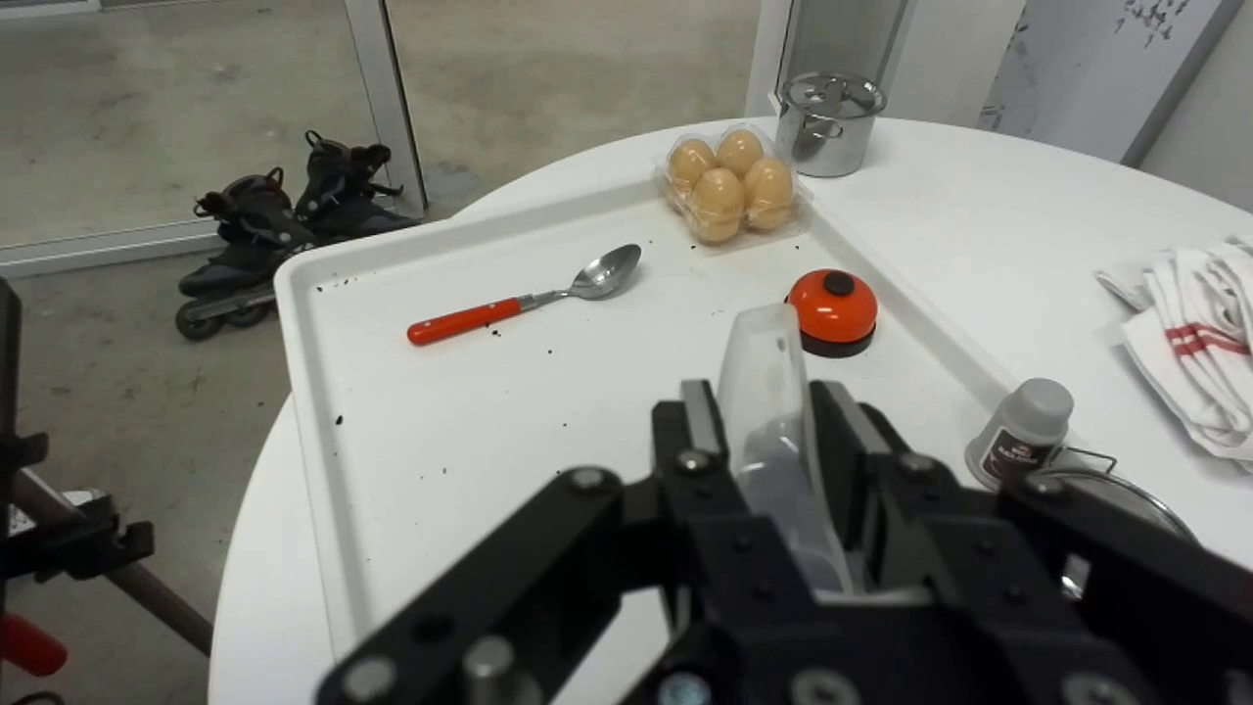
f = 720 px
Q: What's the camera's distance to the container at (x=767, y=371) in cm? Roughly is fine. Digits only.
A: 19
Q: What is the length of the grey shaker at (x=1024, y=432) at its widest or tallest, whichever is longer in cm? Roughly is fine. Digits only.
A: 7
Q: Given the grey shaker at (x=1024, y=432) and the white tray at (x=470, y=410), return the one farther from the camera.
A: white tray
